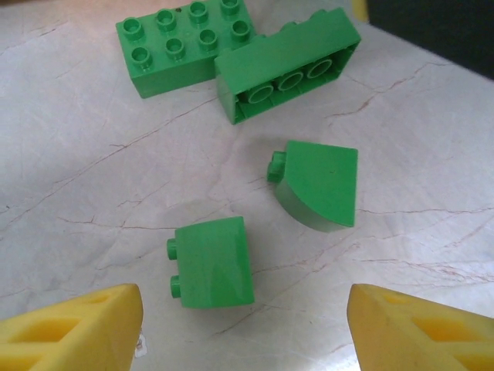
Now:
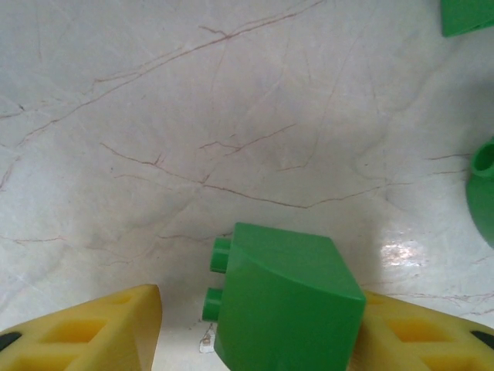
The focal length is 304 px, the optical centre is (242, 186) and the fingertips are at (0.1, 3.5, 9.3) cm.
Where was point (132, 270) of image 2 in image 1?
[70, 293]
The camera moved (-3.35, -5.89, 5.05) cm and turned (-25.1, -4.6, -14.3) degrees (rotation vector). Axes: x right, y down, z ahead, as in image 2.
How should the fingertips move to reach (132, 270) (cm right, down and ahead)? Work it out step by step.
Match in image 1: (70, 293)
Lens distortion: small
Without the rotation = (70, 293) rotated by (25.1, 4.6, 14.3) degrees = (101, 116)
Parallax in y = 116 - 270 = -154 px
Pixels from centre = 116 - 186 = -70 px
Depth = (focal length * move down - pixels from centre * move ahead) / parallax = (304 * (-5.89) - (-70) * 5.05) / (-154) = (-1790.56 - (-353.5)) / (-154) = -1437.06 / (-154) = 9.3 cm
Right of the camera = (x - centre x) * depth / focal length = (132 - 242) * 9.3 / 304 = -3.4 cm
Down from the camera = (y - centre y) * depth / focal length = (270 - 186) * 9.3 / 304 = 2.6 cm
Offset = (right, down, depth) - fingertips = (-3.4, 2.6, 9.3) - (0.1, 3.5, 9.3) = (-3.5, -0.9, 0.0) cm
If I closed now, would that point be between the fingertips? maybe
